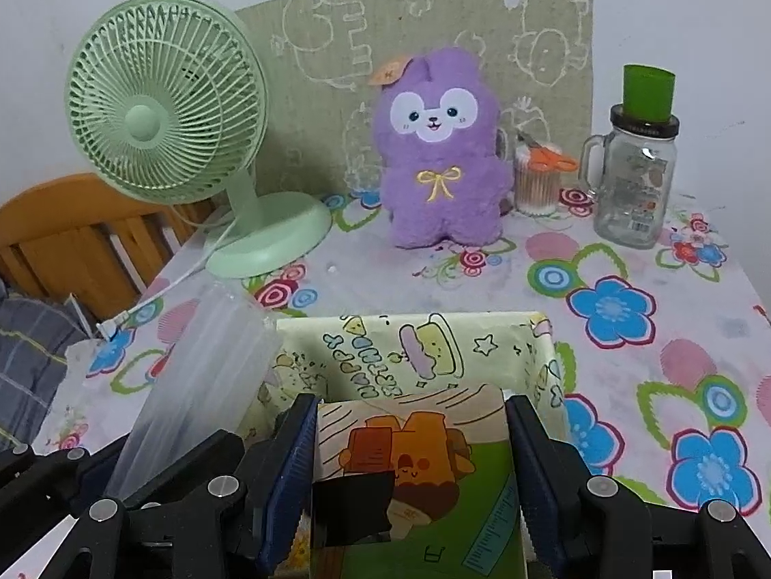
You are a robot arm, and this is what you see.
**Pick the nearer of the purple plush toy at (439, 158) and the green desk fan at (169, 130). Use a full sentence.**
Comparing the purple plush toy at (439, 158) and the green desk fan at (169, 130), the smaller distance from the camera belongs to the green desk fan.

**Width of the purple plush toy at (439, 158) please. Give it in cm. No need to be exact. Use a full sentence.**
To grasp the purple plush toy at (439, 158), the gripper must open about 12 centimeters.

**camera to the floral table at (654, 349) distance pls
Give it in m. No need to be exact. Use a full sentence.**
From the lens, the floral table at (654, 349) is about 0.30 meters away.

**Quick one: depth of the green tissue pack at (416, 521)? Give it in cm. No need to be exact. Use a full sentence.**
From where the picture was taken, the green tissue pack at (416, 521) is about 9 centimeters away.

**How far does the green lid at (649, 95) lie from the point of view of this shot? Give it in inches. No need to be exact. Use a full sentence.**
The z-distance from the camera to the green lid at (649, 95) is 12 inches.

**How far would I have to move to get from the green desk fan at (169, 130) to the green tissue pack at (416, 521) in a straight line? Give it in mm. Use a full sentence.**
The green desk fan at (169, 130) and the green tissue pack at (416, 521) are 356 millimeters apart.

